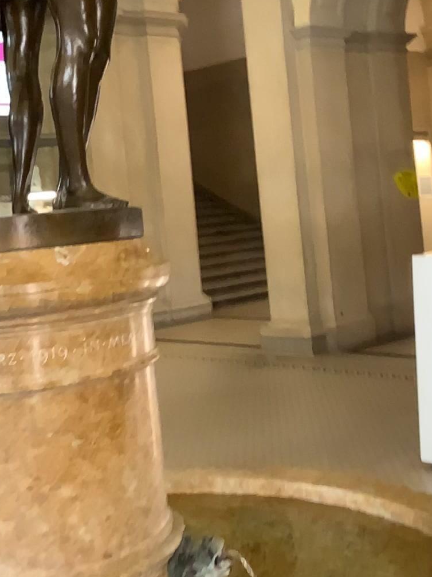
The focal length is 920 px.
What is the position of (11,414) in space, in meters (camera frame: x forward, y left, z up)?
(1.52, 0.33, -0.20)

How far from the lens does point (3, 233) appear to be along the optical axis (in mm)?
1512

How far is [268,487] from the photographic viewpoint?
8.19 ft

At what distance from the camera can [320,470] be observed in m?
2.58

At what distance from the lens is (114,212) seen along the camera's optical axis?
5.20 ft

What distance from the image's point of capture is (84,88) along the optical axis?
65.5 inches

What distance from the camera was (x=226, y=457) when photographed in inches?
194

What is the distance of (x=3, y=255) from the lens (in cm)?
148

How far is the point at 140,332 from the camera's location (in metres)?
1.64

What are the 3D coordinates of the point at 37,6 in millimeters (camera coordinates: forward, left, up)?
(1624, 323, 508)

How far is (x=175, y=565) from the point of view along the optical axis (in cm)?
170
